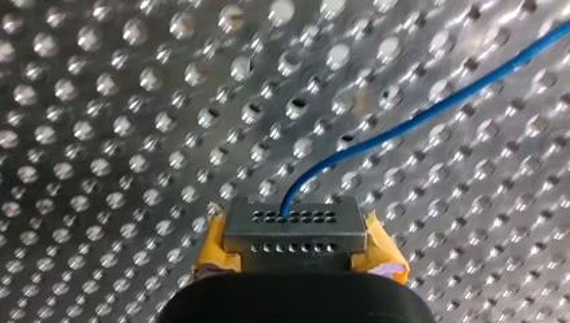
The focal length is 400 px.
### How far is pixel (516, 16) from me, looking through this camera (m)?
about 0.152 meters

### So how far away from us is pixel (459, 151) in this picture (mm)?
about 182 millimeters

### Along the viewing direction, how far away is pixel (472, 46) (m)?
about 0.158 meters

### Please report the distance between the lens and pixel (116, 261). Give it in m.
about 0.231 meters

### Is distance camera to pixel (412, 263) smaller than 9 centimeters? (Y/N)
N

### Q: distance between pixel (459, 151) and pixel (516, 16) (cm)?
about 5.8 centimeters

